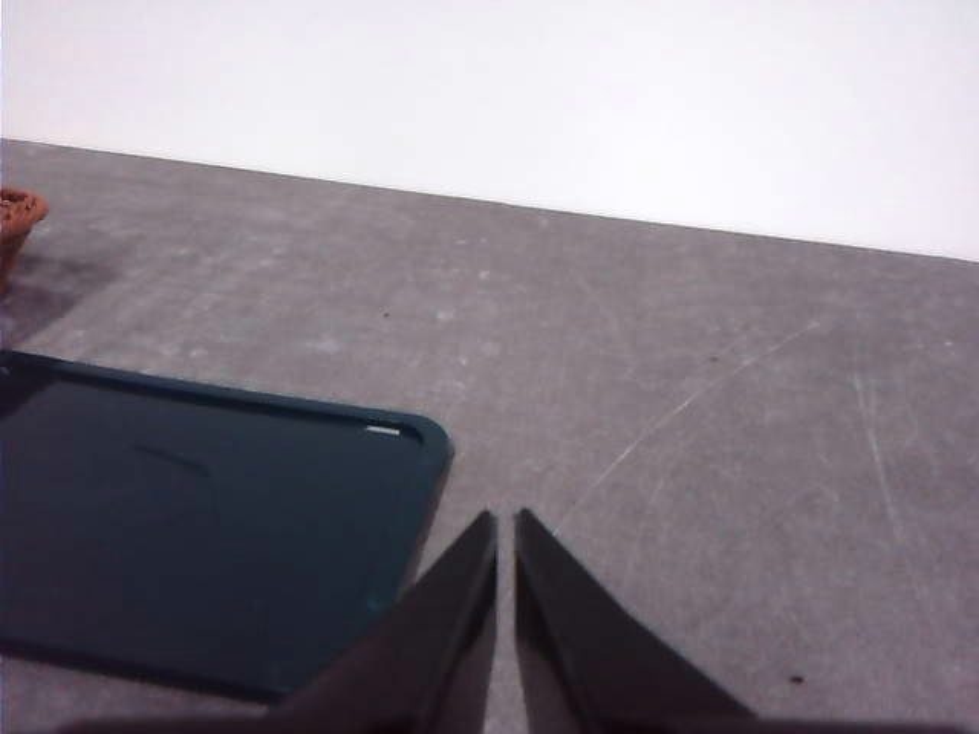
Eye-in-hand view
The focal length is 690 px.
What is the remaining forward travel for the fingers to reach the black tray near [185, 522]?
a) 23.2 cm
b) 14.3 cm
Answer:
b
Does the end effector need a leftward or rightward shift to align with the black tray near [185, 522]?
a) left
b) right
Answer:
a
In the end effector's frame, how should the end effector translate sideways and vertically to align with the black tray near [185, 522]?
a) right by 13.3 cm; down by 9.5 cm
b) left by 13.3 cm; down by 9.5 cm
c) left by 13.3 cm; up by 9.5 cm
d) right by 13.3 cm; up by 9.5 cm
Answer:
b
